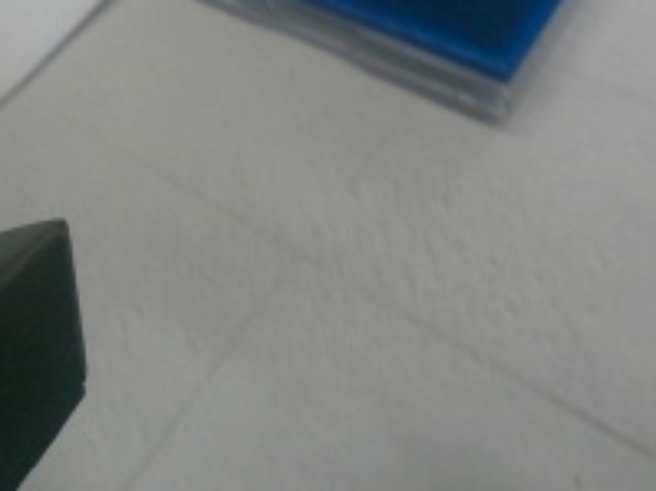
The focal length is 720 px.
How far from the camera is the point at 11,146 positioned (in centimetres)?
22.8

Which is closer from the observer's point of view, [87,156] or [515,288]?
[515,288]

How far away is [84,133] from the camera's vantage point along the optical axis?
0.743 feet

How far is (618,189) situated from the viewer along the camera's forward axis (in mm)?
192

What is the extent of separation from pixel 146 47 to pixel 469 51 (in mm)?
108

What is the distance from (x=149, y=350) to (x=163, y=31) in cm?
11.2

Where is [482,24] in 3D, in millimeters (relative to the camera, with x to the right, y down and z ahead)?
(46, -65, 204)

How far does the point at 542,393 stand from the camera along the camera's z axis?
171 millimetres

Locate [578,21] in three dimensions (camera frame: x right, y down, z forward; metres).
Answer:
(0.080, -0.071, 0.219)

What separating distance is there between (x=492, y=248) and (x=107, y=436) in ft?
0.356

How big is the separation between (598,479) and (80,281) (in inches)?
5.56

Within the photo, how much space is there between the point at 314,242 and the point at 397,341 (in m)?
0.036

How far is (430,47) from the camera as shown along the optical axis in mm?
204

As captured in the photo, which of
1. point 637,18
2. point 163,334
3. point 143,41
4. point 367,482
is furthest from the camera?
point 143,41

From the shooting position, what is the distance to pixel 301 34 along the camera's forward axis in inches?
9.11

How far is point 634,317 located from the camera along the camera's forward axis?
0.576 feet

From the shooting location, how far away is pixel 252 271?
0.197m

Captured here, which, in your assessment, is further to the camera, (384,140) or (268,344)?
(384,140)

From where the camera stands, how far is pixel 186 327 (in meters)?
0.192

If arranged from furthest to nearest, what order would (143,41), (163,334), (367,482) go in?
(143,41), (163,334), (367,482)

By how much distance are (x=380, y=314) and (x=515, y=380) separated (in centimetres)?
3.7

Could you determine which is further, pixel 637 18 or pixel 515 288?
pixel 637 18

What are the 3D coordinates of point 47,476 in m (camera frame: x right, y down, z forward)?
(-0.067, 0.056, 0.181)
